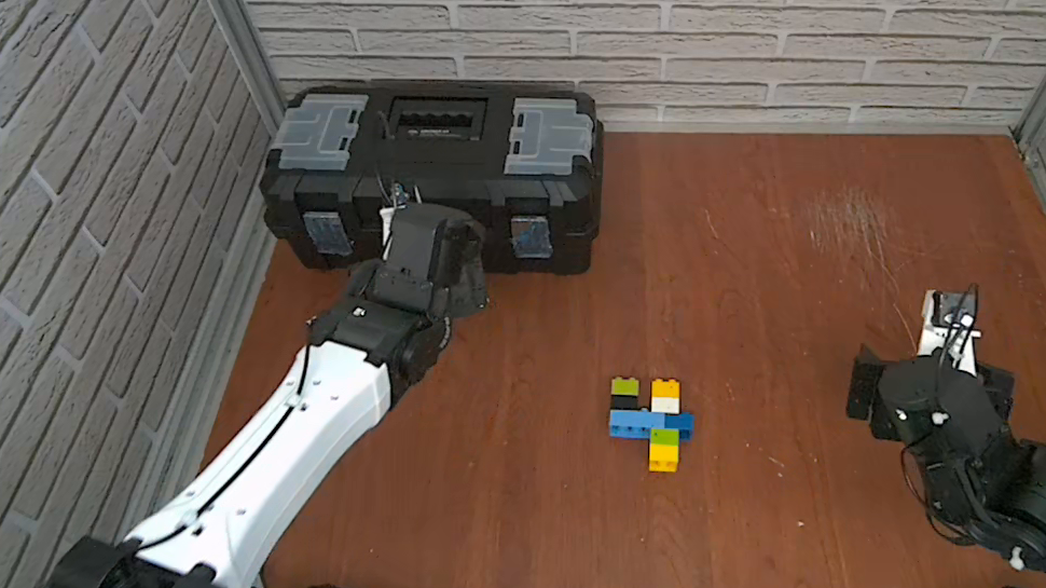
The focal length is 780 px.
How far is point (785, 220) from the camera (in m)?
1.118
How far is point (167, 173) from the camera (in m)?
0.959
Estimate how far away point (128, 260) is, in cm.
88.1
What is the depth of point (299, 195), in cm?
93.0
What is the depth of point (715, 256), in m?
1.081
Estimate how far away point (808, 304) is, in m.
1.044
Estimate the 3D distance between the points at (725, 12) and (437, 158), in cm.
45.5
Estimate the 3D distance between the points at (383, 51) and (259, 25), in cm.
17.3
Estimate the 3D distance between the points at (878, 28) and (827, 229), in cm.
30.0
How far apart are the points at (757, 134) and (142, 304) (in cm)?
86.7
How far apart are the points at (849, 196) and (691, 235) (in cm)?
24.7
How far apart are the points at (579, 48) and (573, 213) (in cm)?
34.0
